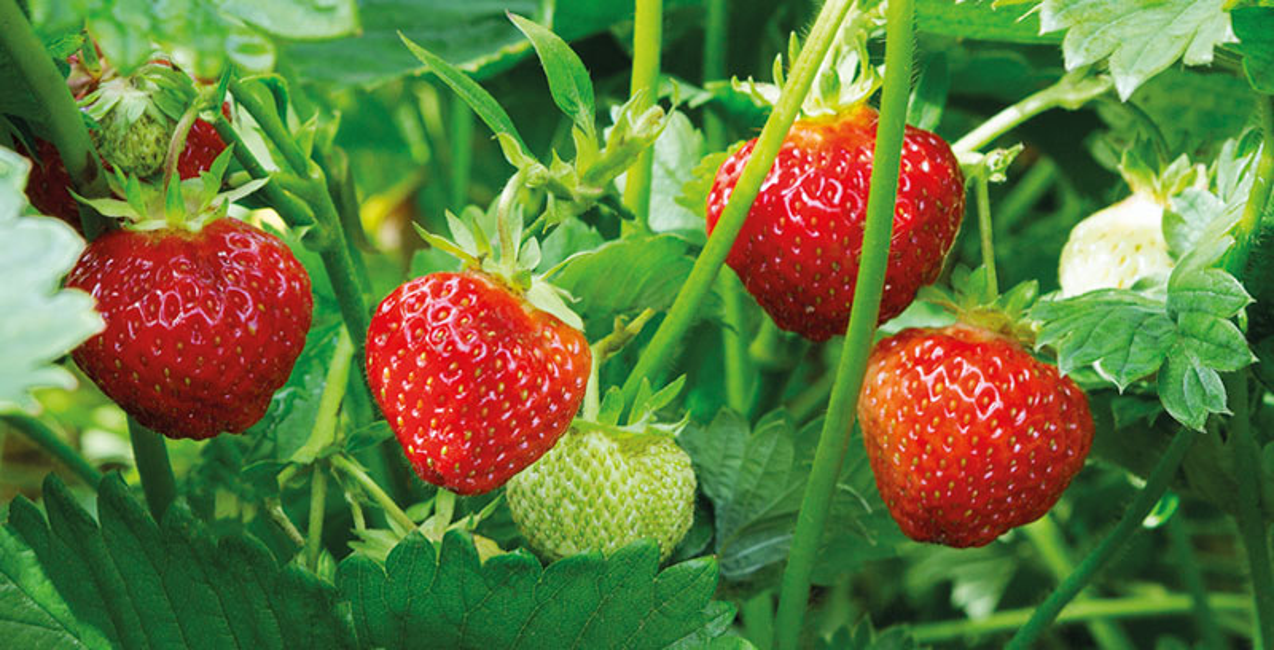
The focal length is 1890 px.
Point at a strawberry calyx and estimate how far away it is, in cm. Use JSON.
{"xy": [171, 199], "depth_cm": 24.6}
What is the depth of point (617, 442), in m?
0.262
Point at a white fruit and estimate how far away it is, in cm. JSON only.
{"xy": [1115, 247], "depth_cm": 29.4}
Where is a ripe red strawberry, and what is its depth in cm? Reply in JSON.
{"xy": [832, 220], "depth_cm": 26.8}
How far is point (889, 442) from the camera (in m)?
0.279
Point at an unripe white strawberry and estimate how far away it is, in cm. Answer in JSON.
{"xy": [604, 494], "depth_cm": 25.9}
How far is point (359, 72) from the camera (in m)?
0.385
